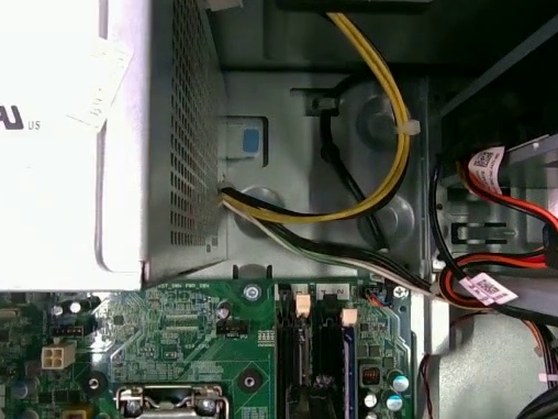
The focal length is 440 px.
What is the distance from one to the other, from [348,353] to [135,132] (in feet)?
0.501

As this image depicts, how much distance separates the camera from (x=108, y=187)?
0.240ft

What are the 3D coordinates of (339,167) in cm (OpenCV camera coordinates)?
(3.2, -2.2, 22.8)

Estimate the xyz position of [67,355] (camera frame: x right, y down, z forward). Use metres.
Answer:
(-0.099, 0.068, 0.200)

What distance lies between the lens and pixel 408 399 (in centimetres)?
21.2

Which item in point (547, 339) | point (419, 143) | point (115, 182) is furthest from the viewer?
point (419, 143)

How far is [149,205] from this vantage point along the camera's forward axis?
76mm

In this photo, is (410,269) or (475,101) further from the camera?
(410,269)

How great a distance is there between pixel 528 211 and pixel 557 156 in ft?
0.070

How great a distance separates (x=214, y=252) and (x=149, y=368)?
80 millimetres

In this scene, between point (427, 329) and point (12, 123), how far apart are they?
20.6cm

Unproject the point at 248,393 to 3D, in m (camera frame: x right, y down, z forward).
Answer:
(-0.015, 0.090, 0.209)

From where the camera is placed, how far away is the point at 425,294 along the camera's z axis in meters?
0.205

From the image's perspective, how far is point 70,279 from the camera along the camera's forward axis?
0.237 ft

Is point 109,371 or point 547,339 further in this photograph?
point 109,371

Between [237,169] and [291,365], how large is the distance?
0.102 metres

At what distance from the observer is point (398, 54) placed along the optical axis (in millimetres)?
209

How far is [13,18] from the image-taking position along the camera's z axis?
75 mm

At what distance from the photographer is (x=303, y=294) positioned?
0.212 m

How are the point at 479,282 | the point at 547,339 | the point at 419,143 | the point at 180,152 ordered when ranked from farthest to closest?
the point at 419,143 > the point at 547,339 > the point at 479,282 > the point at 180,152

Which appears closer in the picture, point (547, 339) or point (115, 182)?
point (115, 182)

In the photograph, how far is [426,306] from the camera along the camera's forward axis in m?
0.222

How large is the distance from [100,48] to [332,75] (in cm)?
17.6
